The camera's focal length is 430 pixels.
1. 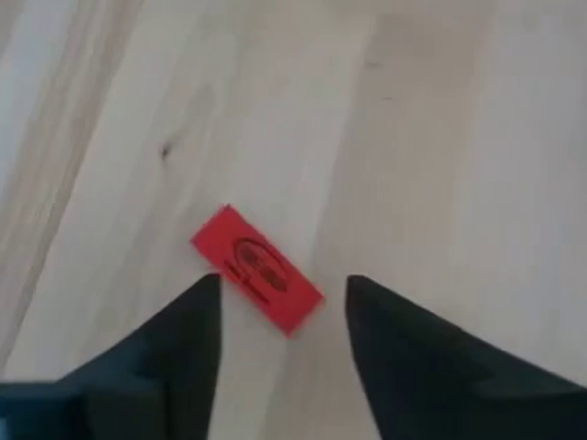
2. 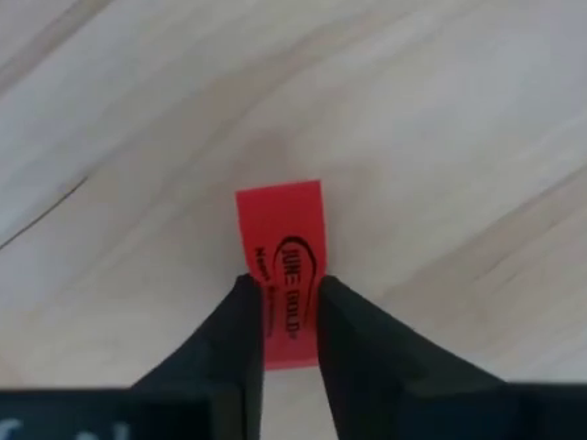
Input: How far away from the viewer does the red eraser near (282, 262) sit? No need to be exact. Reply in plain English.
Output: It's roughly 97 millimetres from the lens.
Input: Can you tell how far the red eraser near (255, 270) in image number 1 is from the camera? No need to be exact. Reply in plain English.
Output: About 153 millimetres from the camera.
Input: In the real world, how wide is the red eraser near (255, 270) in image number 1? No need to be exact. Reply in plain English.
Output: Around 19 millimetres, I'd say.
